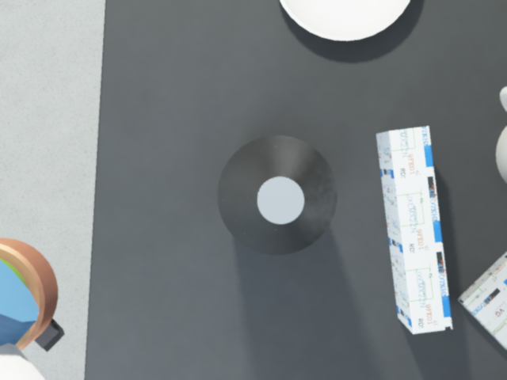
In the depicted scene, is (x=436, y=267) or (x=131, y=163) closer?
(x=436, y=267)

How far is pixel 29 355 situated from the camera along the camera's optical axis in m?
1.81

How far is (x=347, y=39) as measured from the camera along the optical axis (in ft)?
2.70

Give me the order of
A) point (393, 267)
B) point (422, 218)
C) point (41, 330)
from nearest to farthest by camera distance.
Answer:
point (41, 330) < point (422, 218) < point (393, 267)

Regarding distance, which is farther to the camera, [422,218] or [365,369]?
[365,369]

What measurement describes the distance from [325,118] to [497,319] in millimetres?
260

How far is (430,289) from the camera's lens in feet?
2.57

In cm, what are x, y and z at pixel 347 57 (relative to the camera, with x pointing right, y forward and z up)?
(9.3, 85.9, 13.2)

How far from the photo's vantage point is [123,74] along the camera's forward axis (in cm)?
85.9

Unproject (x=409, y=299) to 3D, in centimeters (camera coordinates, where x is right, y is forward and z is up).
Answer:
(14.2, 78.5, -10.0)

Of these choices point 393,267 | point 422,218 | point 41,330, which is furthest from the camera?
point 393,267

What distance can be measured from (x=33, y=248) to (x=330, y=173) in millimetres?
217

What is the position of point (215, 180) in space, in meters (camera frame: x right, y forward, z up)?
(-0.038, 0.863, 0.009)

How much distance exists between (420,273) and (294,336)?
0.515ft

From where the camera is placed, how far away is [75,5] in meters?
1.79

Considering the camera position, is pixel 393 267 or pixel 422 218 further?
pixel 393 267

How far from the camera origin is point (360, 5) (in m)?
0.85

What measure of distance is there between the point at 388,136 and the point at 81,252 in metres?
1.14

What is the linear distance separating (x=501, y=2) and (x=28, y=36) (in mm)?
1182

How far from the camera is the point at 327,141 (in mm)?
862

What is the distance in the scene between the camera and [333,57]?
859mm

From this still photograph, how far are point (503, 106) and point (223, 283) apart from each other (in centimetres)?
32.5

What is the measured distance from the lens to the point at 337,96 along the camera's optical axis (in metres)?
0.86
